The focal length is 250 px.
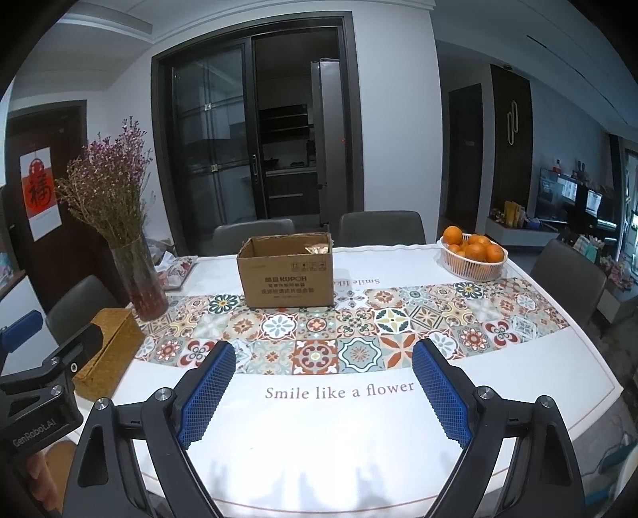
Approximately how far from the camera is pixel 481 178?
243.0 cm

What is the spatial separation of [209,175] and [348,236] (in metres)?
1.349

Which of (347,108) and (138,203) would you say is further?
(347,108)

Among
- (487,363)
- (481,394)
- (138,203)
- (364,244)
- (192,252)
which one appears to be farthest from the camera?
(192,252)

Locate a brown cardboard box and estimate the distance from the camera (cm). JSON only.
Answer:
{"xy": [287, 273], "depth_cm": 58.4}

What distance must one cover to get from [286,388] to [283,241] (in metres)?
0.414

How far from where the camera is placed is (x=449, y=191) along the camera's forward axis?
3.172m

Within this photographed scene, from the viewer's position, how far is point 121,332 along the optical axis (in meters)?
0.442

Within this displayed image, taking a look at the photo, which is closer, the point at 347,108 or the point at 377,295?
the point at 377,295

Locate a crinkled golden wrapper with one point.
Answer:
(319, 247)

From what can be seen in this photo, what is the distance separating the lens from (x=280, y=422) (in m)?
0.359

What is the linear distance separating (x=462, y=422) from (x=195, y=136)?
6.852 feet

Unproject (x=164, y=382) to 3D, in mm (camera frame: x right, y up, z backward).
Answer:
(-344, -235, -418)

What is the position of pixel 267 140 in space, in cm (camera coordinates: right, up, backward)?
(-87.4, 212.2, -341.0)

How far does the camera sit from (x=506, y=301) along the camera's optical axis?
0.581 m

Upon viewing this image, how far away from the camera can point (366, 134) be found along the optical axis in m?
1.433

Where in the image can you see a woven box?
[107,351]

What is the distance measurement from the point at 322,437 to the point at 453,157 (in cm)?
373.2

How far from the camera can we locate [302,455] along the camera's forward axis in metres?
0.305

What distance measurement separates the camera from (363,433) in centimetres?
33.4
